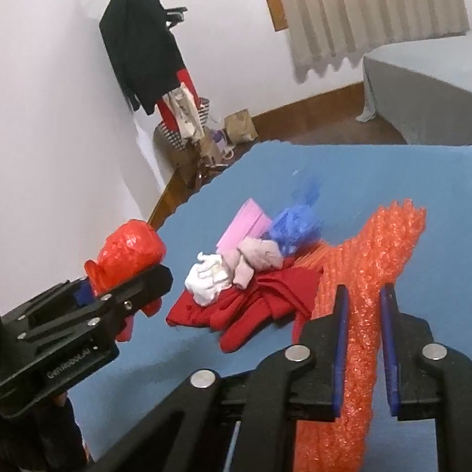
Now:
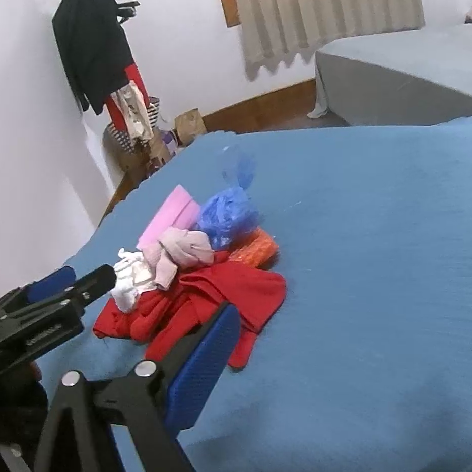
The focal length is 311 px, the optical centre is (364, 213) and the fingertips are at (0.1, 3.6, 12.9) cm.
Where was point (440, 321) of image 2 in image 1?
[468, 325]
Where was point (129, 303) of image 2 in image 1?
[208, 298]
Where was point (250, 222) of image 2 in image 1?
[315, 234]
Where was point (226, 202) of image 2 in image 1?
[295, 217]
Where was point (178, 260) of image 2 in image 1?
[255, 265]
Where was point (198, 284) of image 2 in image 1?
[272, 285]
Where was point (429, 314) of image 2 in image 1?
[460, 319]
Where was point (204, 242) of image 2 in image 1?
[275, 250]
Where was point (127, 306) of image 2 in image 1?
[206, 300]
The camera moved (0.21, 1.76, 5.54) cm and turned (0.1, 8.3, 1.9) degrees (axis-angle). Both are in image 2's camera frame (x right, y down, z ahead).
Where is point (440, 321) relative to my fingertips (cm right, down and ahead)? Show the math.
In image 1: (468, 325)
Lens distortion: too large to triangulate
Estimated depth ≈ 19.6 cm
Right of the camera ≈ 5.1 cm
Down from the camera ≈ 7.3 cm
Offset = (right, down, depth) - fingertips = (5.1, 7.3, 19.6) - (0.1, 3.6, 12.9) = (5.0, 3.7, 6.7) cm
Between the fingers? no
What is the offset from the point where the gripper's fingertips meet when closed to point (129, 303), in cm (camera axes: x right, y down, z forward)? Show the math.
In image 1: (208, 298)
Lens distortion: too large to triangulate
Estimated depth ≈ 18.9 cm
Right of the camera ≈ -19.0 cm
Down from the camera ≈ 7.2 cm
Offset = (right, down, depth) - fingertips = (-19.0, 7.2, 18.9) - (0.1, 3.6, 12.9) = (-19.1, 3.6, 6.0) cm
Between the fingers? no
